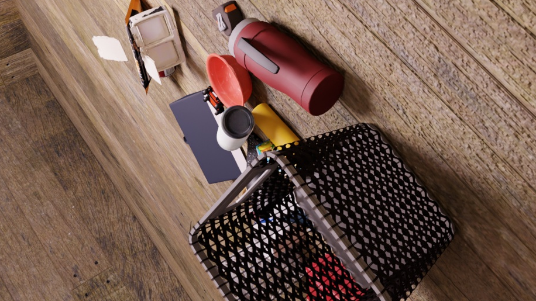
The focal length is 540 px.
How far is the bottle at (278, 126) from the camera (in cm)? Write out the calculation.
Opposite edges: (262, 103), (278, 147)
Physical size across the line of sight ≈ 9.1 cm
Size in the image = √((278 - 262)² + (147 - 103)²) = 47 px
Depth = focal length × physical size / size in the image = 540 × 9.1 / 47 = 104.6 cm
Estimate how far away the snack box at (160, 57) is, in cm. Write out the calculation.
Opposite edges: (158, 44), (170, 75)
Physical size across the line of sight ≈ 8.3 cm
Size in the image = √((170 - 158)² + (75 - 44)²) = 33 px
Depth = focal length × physical size / size in the image = 540 × 8.3 / 33 = 135.8 cm
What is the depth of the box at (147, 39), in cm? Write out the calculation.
Opposite edges: (100, 56), (173, 18)
Physical size across the line of sight ≈ 18.5 cm
Size in the image = √((173 - 100)² + (56 - 18)²) = 82 px
Depth = focal length × physical size / size in the image = 540 × 18.5 / 82 = 121.8 cm
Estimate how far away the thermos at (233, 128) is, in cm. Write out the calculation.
Opposite edges: (234, 105), (234, 150)
Physical size across the line of sight ≈ 9.4 cm
Size in the image = 150 - 105 = 45 px
Depth = focal length × physical size / size in the image = 540 × 9.4 / 45 = 112.8 cm
